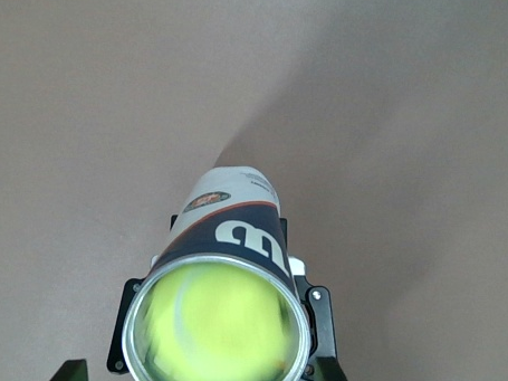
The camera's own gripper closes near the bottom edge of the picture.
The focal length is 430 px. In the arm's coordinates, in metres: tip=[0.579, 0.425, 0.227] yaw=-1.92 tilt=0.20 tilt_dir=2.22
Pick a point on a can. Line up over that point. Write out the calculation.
Can: pixel (239, 229)
Where the gripper would land: (203, 364)
Gap right in the picture ≈ 0.013 m
Gap up in the picture ≈ 0.047 m
Picture right, in the arm's axes = (cos(yaw), sin(yaw)) = (cos(-1.92), sin(-1.92)) = (-0.342, -0.940)
Picture up, in the arm's axes = (-sin(yaw), cos(yaw)) = (0.940, -0.342)
Move = gap right × picture right + gap up × picture up = 0.013 × (-0.342, -0.940) + 0.047 × (0.940, -0.342) = (0.040, -0.028) m
Goal = tip + move = (0.579, 0.425) + (0.040, -0.028) = (0.619, 0.397) m
Distance to move = √(0.040² + (-0.028)²) = 0.049 m
Lined up before moving (within 0.02 m)? 0.049 ≥ 0.02, so no
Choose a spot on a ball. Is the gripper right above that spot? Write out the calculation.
Ball: pixel (216, 335)
Where the gripper would land: (203, 364)
Gap right in the picture ≈ 0.005 m
Gap up in the picture ≈ 0.010 m
Picture right, in the arm's axes = (cos(yaw), sin(yaw)) = (cos(-1.92), sin(-1.92)) = (-0.342, -0.940)
Picture up, in the arm's axes = (-sin(yaw), cos(yaw)) = (0.940, -0.342)
Move = gap right × picture right + gap up × picture up = 0.005 × (-0.342, -0.940) + 0.010 × (0.940, -0.342) = (0.008, -0.008) m
Goal = tip + move = (0.579, 0.425) + (0.008, -0.008) = (0.587, 0.417) m
Distance to move = √(0.008² + (-0.008)²) = 0.011 m
Lined up (within 0.02 m)? 0.011 < 0.02, so yes
